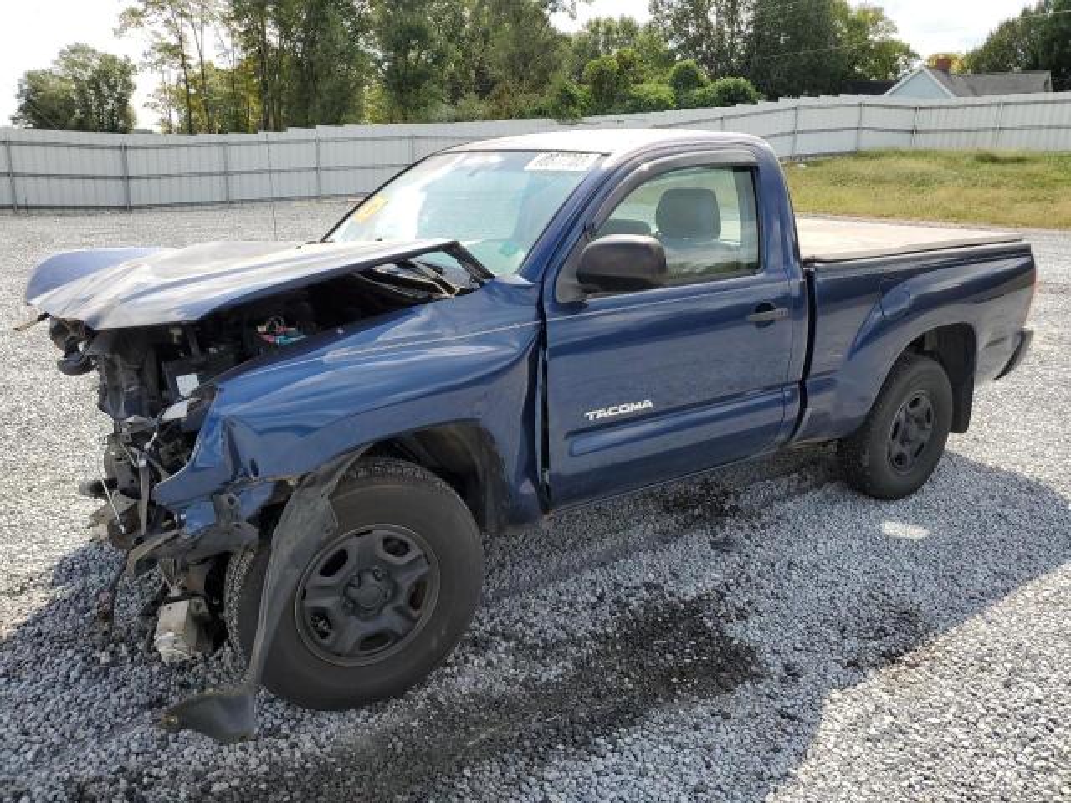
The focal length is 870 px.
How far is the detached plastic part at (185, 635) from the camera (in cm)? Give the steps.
Opposite edges: (179, 599), (179, 663)
Real size ≈ 20.1 cm
Size in the image = 663 - 599 = 64 px
Depth = focal length × real size / size in the image = 870 × 20.1 / 64 = 273.2 cm
